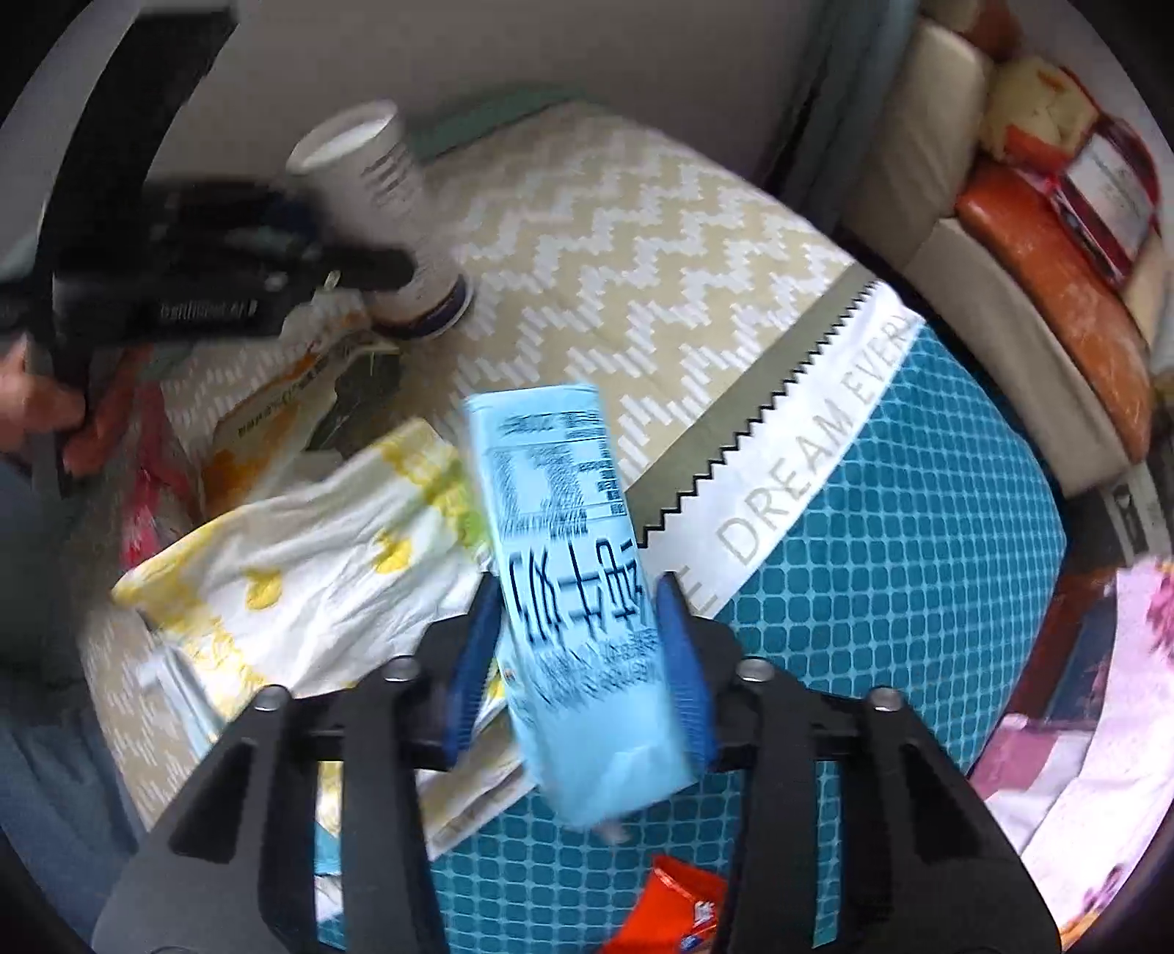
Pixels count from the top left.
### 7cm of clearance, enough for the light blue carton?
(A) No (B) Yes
(B)

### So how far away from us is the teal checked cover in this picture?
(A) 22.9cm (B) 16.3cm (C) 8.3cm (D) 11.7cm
(B)

